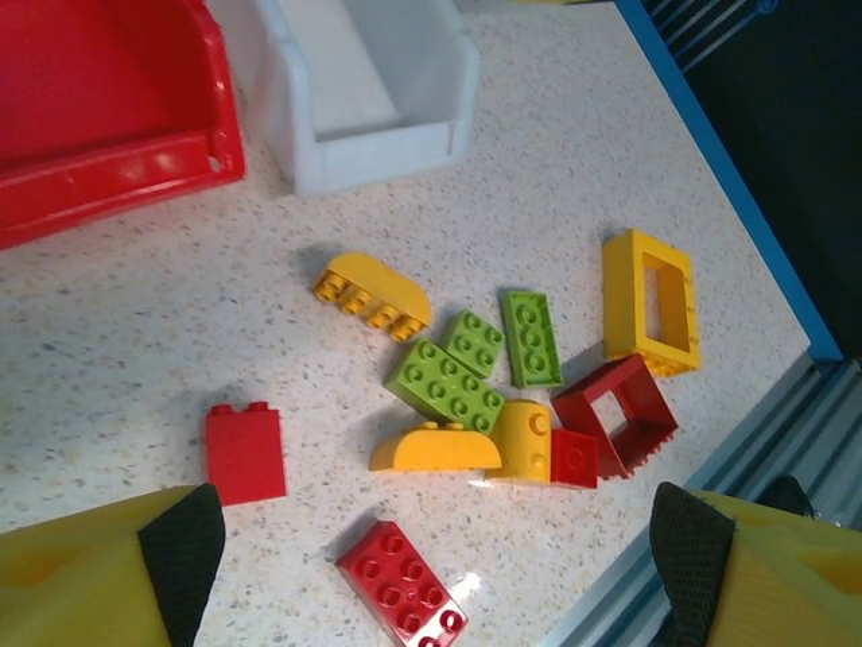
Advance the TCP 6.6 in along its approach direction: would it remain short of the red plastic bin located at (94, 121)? Yes
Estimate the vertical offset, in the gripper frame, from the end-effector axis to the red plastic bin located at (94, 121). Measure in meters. Up: 0.044 m
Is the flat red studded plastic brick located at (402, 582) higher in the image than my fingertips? No
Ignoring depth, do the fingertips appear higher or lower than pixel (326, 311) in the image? Lower
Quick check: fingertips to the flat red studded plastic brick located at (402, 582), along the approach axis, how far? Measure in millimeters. 99 mm
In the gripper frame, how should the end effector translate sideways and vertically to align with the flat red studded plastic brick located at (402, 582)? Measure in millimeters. Left: 17 mm / down: 152 mm
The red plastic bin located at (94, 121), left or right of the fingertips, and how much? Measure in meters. Left: 0.176 m
